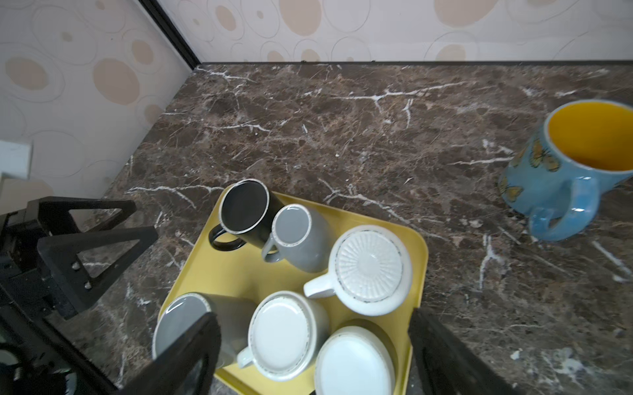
So how far is the blue butterfly mug at column 564, row 171 from the bench at column 342, row 137 in cm? Roughly 30.9 cm.
How far into the scene is the blue butterfly mug at column 564, row 171, counting from the camera in cm? Roughly 22.2 cm.
what's the real distance the white ribbed mug at column 370, row 267 to the point at column 229, row 62
In cm, please. Roughly 74.6 cm.
i need the depth for the point at column 216, row 118
In cm, please. Roughly 57.4 cm.
Checking: how far is the point at column 93, row 262 from the point at column 341, row 121 in cm? Roughly 60.0 cm.
How much distance separates the camera from the bench at column 342, row 137 in cm? Roughly 44.2 cm.
Pick the nearer of the white ribbed mug at column 370, row 267 and the point at column 494, row 169. The white ribbed mug at column 370, row 267.
